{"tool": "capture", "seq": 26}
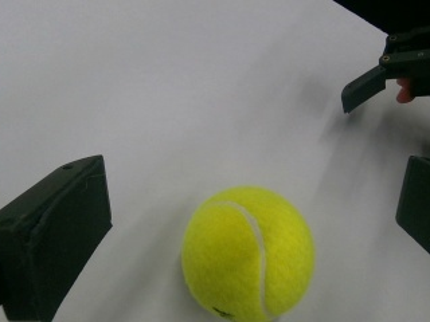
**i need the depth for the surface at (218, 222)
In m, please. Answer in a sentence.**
The scene depth at the surface at (218, 222) is 0.129 meters.

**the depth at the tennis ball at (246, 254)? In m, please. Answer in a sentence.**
As far as I can tell, the tennis ball at (246, 254) is 0.119 meters from the camera.

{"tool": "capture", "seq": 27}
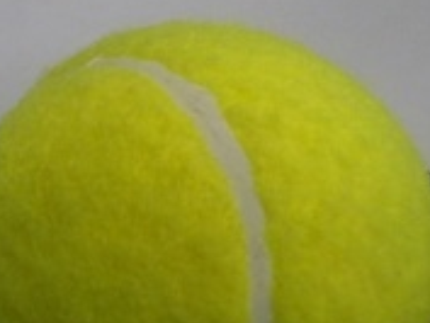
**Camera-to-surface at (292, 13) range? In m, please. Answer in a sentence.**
The range from the camera to the surface at (292, 13) is 0.339 meters.

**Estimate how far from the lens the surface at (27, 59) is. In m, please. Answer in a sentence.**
Looking through the camera, the surface at (27, 59) is about 0.253 meters away.

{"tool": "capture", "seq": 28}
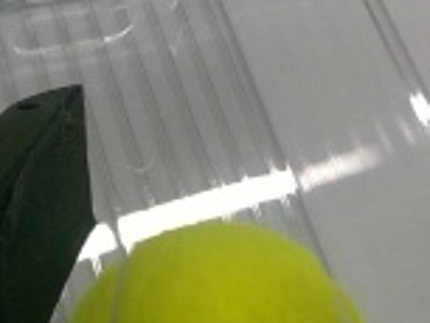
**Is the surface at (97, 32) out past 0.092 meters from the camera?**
yep

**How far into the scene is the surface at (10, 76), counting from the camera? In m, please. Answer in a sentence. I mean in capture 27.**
In camera coordinates, the surface at (10, 76) has a depth of 0.245 meters.

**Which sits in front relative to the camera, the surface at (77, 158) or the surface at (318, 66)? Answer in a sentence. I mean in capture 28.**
The surface at (77, 158) and the surface at (318, 66) differ in depth, and the closer of them is the surface at (77, 158).

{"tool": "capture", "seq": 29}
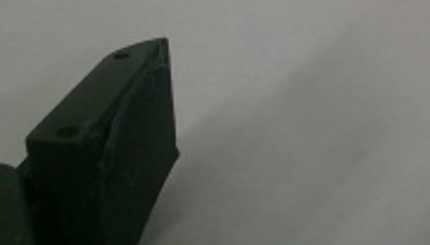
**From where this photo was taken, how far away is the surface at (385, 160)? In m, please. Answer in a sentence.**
From where the picture was taken, the surface at (385, 160) is about 0.135 meters away.

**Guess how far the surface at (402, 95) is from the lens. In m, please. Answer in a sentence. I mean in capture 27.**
The estimated depth of the surface at (402, 95) from the camera is 0.337 meters.

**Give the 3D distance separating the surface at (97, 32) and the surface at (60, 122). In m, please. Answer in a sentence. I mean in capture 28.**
The real-world distance between the surface at (97, 32) and the surface at (60, 122) is approximately 0.129 meters.

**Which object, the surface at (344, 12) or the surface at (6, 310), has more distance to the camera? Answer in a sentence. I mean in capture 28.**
Of the surface at (344, 12) and the surface at (6, 310), the one farther from the camera is the surface at (344, 12).

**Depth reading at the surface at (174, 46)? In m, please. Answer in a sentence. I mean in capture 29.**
The surface at (174, 46) is at a depth of 0.139 meters.

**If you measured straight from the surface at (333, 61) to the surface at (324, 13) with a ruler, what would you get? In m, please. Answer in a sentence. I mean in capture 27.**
Taking depth into account, the surface at (333, 61) and the surface at (324, 13) are 0.038 meters apart.

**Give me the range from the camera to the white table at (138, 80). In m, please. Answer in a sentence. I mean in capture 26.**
The picture puts the white table at (138, 80) at a depth of 0.228 meters.

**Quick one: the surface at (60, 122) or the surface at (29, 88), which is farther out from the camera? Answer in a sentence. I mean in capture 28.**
Depth comparison of the surface at (29, 88) and the surface at (60, 122): the farther is the surface at (29, 88).

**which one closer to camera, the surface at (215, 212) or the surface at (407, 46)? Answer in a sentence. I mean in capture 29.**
The surface at (215, 212) and the surface at (407, 46) differ in depth, and the closer of them is the surface at (215, 212).

